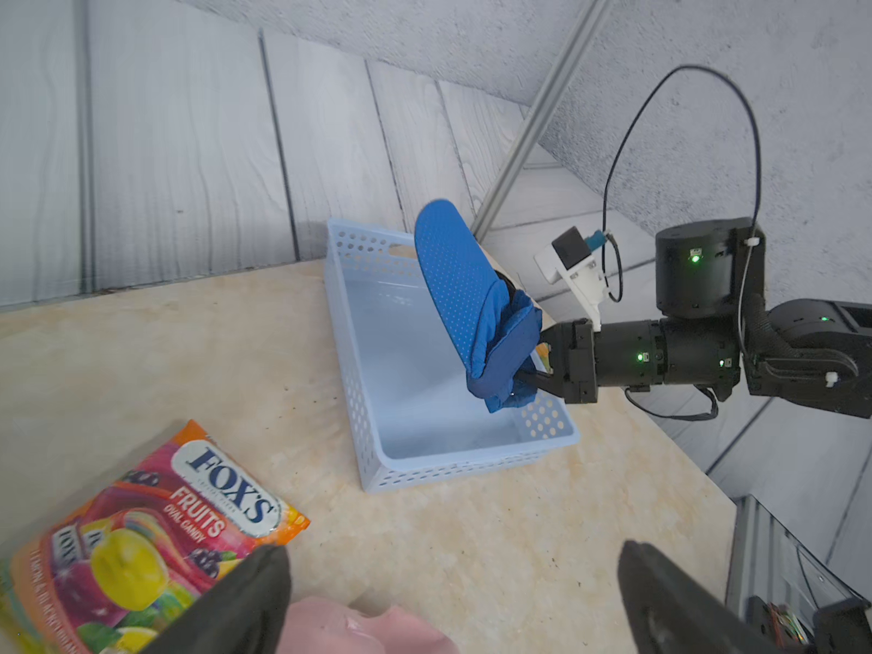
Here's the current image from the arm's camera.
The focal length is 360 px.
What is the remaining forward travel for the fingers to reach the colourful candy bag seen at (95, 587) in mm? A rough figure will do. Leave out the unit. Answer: 75
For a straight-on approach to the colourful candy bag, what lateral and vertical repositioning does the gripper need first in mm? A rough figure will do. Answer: left by 215 / down by 136
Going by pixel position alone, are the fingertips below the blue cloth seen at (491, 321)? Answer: yes
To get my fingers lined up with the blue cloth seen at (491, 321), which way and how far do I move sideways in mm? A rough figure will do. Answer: right by 36
